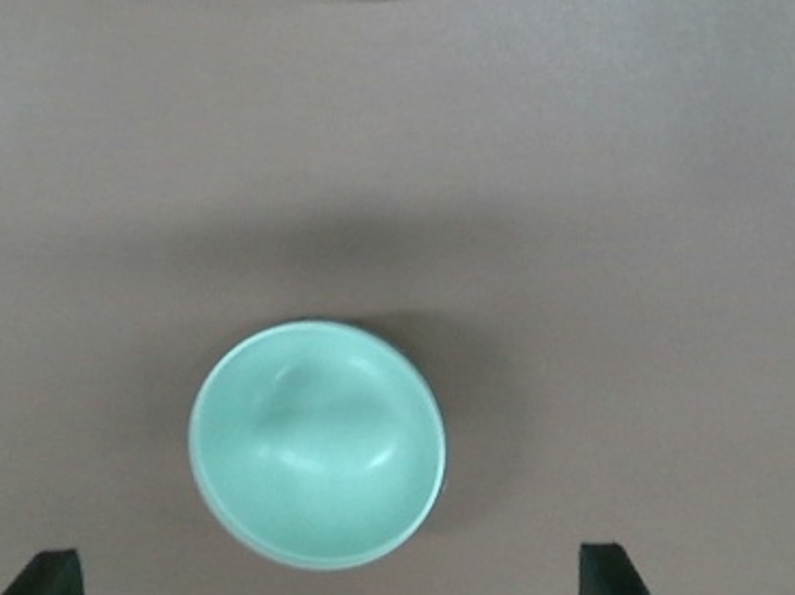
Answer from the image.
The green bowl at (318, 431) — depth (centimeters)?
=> ~48.1 cm
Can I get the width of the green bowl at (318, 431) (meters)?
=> ~0.136 m
